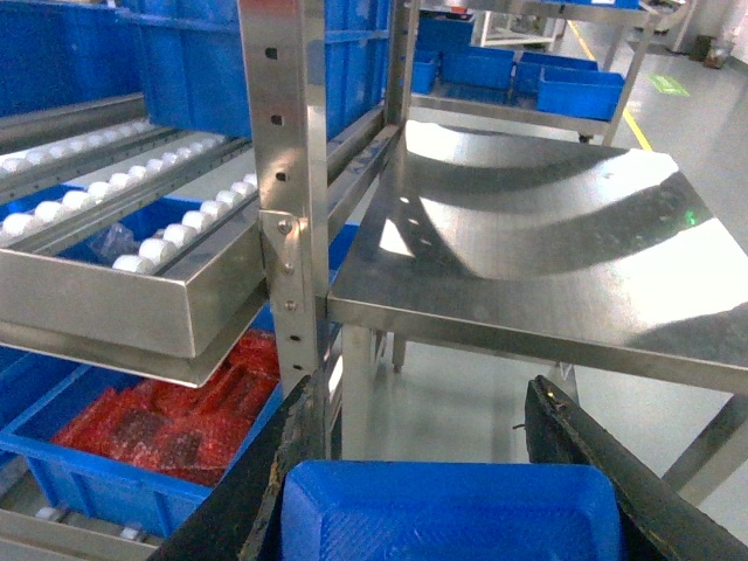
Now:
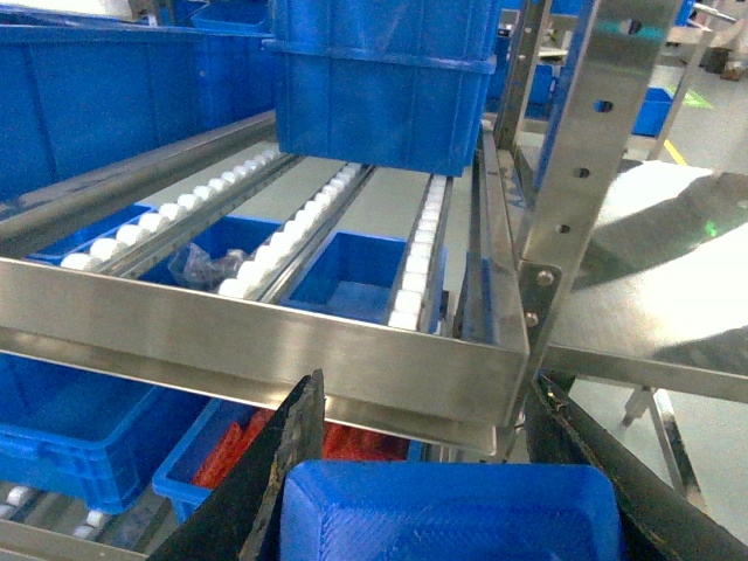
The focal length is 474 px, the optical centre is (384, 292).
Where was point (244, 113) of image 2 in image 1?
[133, 89]
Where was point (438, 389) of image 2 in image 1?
[127, 321]
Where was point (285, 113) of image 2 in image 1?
[148, 84]
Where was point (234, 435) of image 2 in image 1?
[109, 400]
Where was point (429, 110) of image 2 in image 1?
hidden
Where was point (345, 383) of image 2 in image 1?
[52, 317]
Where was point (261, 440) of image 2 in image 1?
on the gripper
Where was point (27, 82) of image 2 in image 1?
out of view
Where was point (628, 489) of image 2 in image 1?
on the gripper
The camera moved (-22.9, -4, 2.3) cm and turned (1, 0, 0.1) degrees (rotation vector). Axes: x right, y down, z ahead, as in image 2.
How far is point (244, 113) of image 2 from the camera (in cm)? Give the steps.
In image 1: (133, 89)
Lens distortion: small
Corrected for the turn = (133, 89) rotated by (-1, 0, -0.1) degrees = (134, 99)
Shift in x = 134 - 244 = -110 px
Pixels from centre = 134 - 384 = -250 px
Depth = (focal length * move right - pixels from centre * move ahead) / shift = (474 * (-22.9) - (-250) * 2.3) / (-110) = (-10854.6 - (-575)) / (-110) = -10279.6 / (-110) = 93.5 cm
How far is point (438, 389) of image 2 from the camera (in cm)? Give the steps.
In image 1: (127, 321)
Lens distortion: small
Corrected for the turn = (127, 321) rotated by (-1, 0, -0.1) degrees = (127, 330)
Shift in x = 127 - 438 = -311 px
Pixels from centre = 127 - 384 = -257 px
Depth = (focal length * move right - pixels from centre * move ahead) / shift = (474 * (-22.9) - (-257) * 2.3) / (-311) = (-10854.6 - (-591.1)) / (-311) = -10263.5 / (-311) = 33.0 cm
